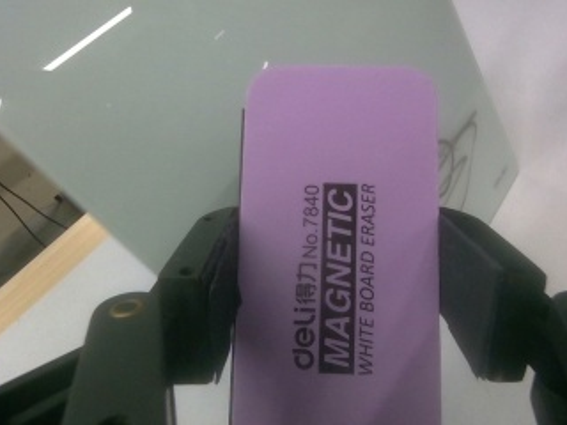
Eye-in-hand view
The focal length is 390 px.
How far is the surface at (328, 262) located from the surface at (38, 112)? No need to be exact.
10 cm.
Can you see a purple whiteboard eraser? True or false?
True.
